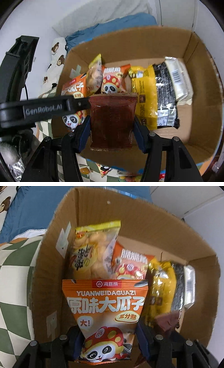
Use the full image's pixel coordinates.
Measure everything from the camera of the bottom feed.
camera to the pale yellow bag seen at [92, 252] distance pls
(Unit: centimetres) about 14.6 centimetres
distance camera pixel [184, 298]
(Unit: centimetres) about 17.9 centimetres
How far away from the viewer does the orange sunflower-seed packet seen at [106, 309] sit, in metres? about 0.085 metres
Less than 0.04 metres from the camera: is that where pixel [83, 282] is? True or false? false
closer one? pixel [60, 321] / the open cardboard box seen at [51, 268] the open cardboard box seen at [51, 268]
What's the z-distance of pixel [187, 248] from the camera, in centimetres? about 18.5 centimetres
